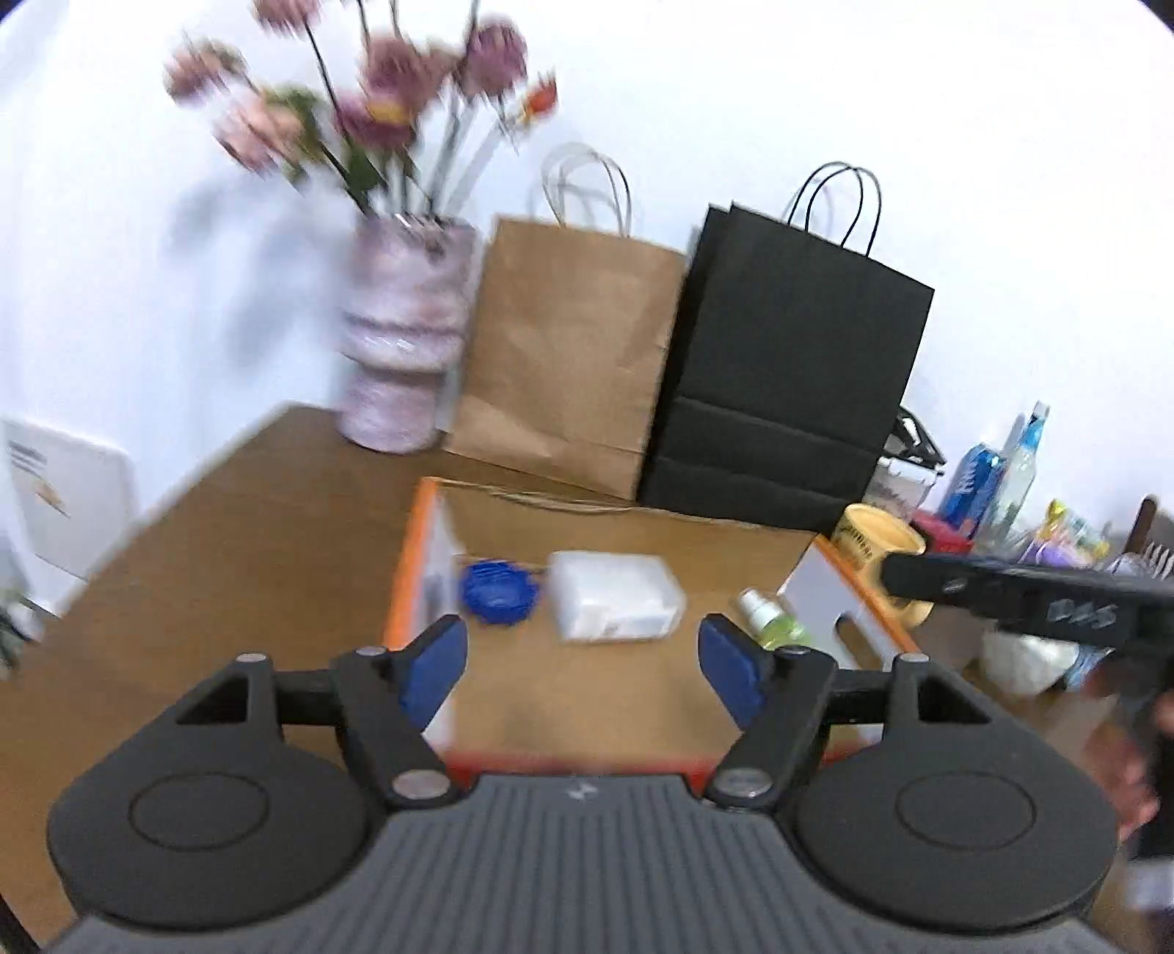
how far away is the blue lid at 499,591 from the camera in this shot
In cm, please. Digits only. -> 36.5
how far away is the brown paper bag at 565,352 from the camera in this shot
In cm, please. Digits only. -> 55.1
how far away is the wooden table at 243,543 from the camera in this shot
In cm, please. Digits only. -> 36.1
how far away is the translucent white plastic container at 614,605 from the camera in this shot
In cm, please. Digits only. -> 35.9
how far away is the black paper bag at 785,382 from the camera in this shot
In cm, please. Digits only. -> 52.4
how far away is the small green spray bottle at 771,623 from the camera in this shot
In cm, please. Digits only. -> 40.0
